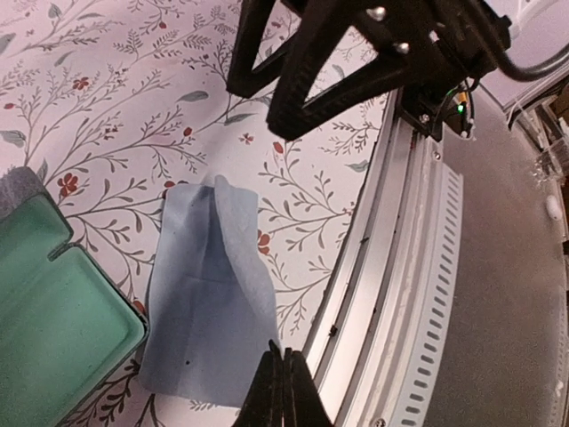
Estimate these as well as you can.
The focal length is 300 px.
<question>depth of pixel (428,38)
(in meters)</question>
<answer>0.098</answer>
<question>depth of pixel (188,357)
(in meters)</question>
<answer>0.153</answer>
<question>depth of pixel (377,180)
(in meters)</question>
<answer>0.262</answer>
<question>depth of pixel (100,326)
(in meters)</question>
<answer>0.139</answer>
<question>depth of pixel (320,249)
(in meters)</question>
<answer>0.214</answer>
